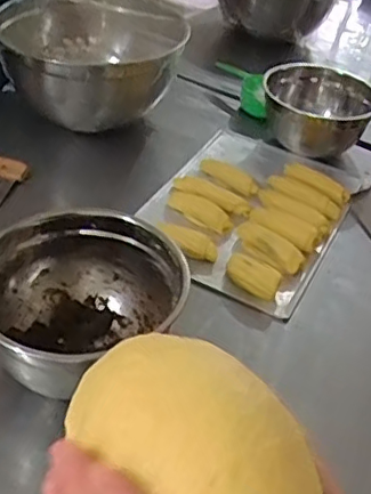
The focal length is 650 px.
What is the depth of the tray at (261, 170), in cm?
92.8
